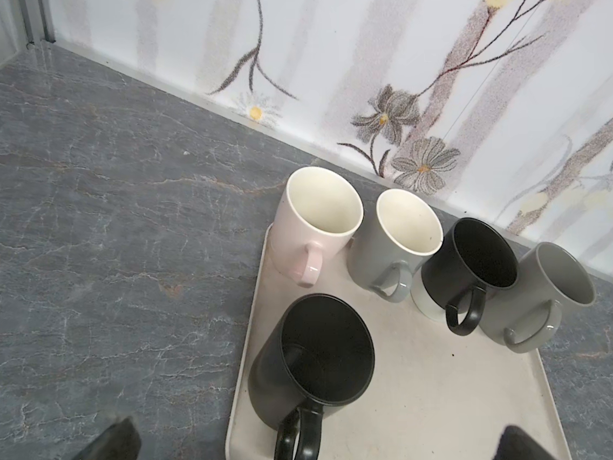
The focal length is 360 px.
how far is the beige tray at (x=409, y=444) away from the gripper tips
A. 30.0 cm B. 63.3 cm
A
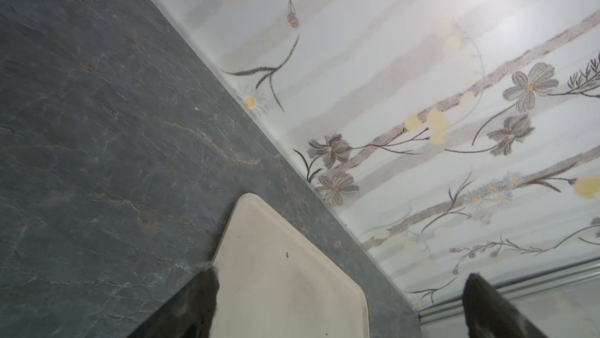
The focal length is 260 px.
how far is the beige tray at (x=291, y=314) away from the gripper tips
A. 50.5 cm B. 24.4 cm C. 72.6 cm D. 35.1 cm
D
